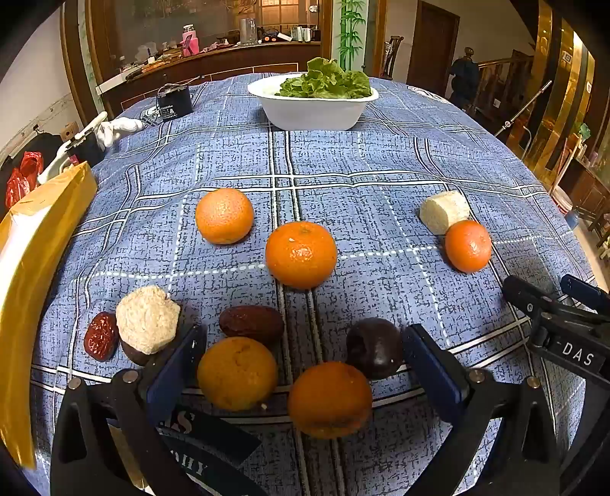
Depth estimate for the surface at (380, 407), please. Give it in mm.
approx. 87 millimetres

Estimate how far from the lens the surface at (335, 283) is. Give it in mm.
approx. 127 millimetres

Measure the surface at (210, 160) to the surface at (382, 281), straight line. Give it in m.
approx. 0.175 metres

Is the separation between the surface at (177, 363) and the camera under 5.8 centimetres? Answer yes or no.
no

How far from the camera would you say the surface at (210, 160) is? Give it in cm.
approx. 18.7 centimetres

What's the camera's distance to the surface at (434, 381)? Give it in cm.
approx. 7.0 centimetres

